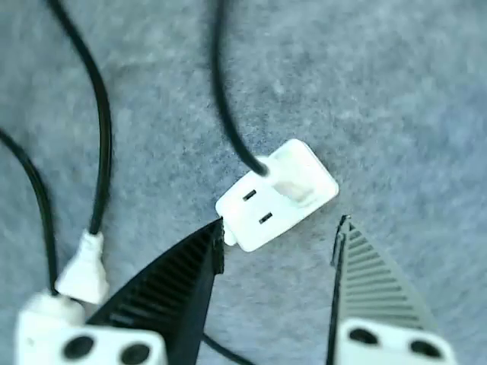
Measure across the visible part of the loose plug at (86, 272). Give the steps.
Actual span ≈ 3.8 cm
Edges: (78, 299), (100, 232)
Span in pixels = √((100 − 78)² + (299 − 232)²) = 71 px
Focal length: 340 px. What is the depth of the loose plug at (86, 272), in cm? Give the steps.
Depth = focal length × actual span / span in pixels = 340 × 3.8 / 71 = 18.2 cm
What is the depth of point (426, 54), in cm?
13.7
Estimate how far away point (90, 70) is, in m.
0.145
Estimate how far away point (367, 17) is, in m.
0.133
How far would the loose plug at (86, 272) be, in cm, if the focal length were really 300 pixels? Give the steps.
Depth = focal length × actual span / span in pixels = 300 × 3.8 / 71 = 16.1 cm
